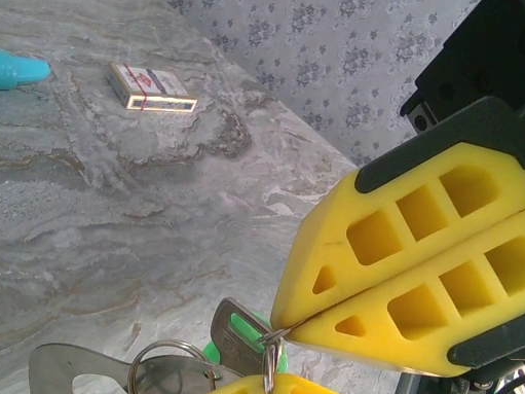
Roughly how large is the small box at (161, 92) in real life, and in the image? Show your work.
Physical size ≈ 9.7 cm
Opposite edges: (111, 83), (196, 99)
Apparent size = √((196 − 111)² + (99 − 83)²) = 86 px
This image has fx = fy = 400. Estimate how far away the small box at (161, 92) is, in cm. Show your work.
Distance = focal length × physical size / apparent size = 400 × 9.7 / 86 = 45.1 cm
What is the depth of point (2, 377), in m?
0.225
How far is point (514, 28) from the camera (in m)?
0.094
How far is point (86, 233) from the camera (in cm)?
31.3
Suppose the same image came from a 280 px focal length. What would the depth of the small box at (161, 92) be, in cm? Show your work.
Distance = focal length × physical size / apparent size = 280 × 9.7 / 86 = 31.6 cm
